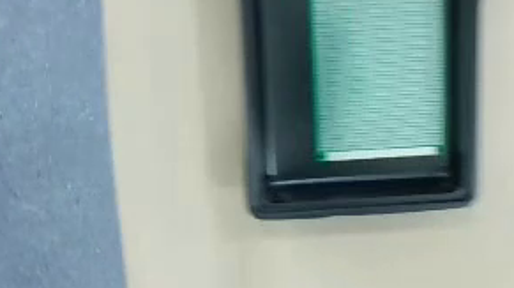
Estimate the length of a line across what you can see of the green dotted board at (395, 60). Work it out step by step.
Physical span ≈ 8.1 cm
Opposite edges: (313, 64), (445, 58)
Span in pixels = √((445 − 313)² + (64 − 58)²) = 132 px
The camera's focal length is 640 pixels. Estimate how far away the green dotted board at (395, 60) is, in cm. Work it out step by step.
Distance from the camera = focal length × physical span / span in pixels = 640 × 8.1 / 132 = 39.3 cm
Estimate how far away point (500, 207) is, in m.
0.41
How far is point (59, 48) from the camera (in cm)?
123.6
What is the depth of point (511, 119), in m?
0.39
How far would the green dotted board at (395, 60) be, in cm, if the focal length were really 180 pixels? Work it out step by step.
Distance from the camera = focal length × physical span / span in pixels = 180 × 8.1 / 132 = 11.0 cm
